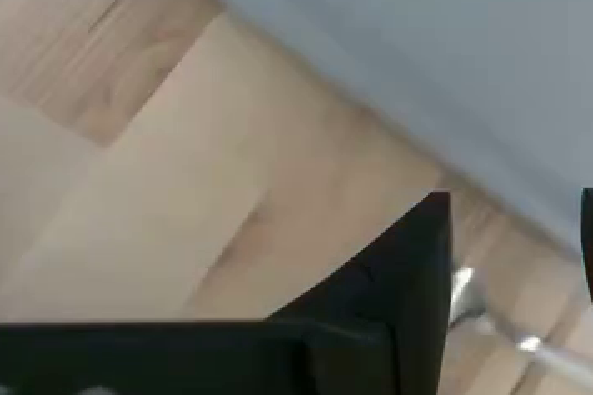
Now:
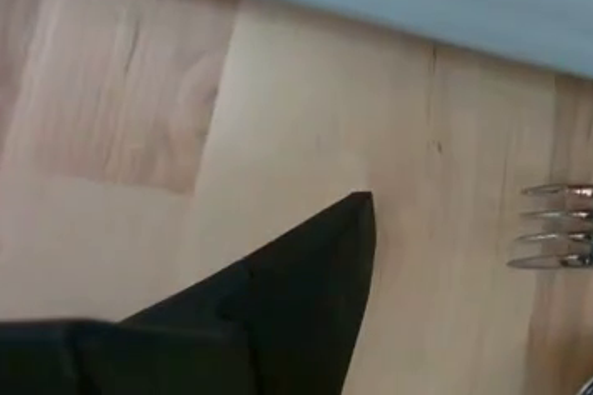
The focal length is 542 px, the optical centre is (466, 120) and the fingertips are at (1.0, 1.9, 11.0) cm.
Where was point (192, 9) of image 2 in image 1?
out of view
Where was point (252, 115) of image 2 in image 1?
[190, 104]
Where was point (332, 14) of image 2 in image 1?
[296, 58]
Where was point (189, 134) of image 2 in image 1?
[128, 97]
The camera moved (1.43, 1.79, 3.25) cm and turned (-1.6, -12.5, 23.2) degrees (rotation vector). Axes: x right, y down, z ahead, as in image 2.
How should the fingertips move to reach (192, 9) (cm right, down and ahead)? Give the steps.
Same point in image 1: out of view, so can't triangulate
Depth by eye ≈ 14.2 cm
Right of the camera ≈ -7.3 cm
Down from the camera ≈ -3.0 cm
From the fingertips = (right, down, depth) - fingertips = (-7.3, -3.0, 14.2) - (1.0, 1.9, 11.0) = (-8.3, -4.9, 3.2) cm
Between the fingers? no
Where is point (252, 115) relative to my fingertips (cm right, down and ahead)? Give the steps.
Same point in image 1: (190, 104)
Lens distortion: small
With the camera's turn undone = (190, 104) rotated by (1.6, 12.5, -23.2) degrees = (335, 170)
Parallax in x = 335 - 252 = 83 px
Pixels from centre = 335 - 466 = -131 px
Depth = (focal length · move right - pixels from centre · move ahead) / parallax = (542 · 1.43 - (-131) · 3.25) / 83 = (775.06 - (-425.75)) / 83 = 1200.81 / 83 = 14.5 cm
Right of the camera = (x - centre x) · depth / focal length = (252 - 466) · 14.5 / 542 = -5.7 cm
Down from the camera = (y - centre y) · depth / focal length = (115 - 120) · 14.5 / 542 = -0.1 cm
From the fingertips = (right, down, depth) - fingertips = (-5.7, -0.1, 14.5) - (1.0, 1.9, 11.0) = (-6.7, -2.0, 3.5) cm
Between the fingers? no
